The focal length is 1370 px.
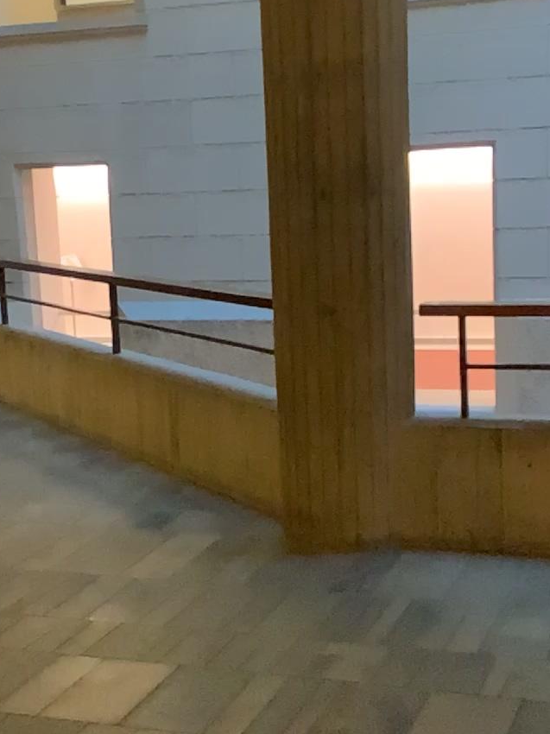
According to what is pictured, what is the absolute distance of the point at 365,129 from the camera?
16.3 ft

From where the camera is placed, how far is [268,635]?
4331 mm

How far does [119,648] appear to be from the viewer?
167 inches

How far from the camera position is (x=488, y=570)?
4909 mm
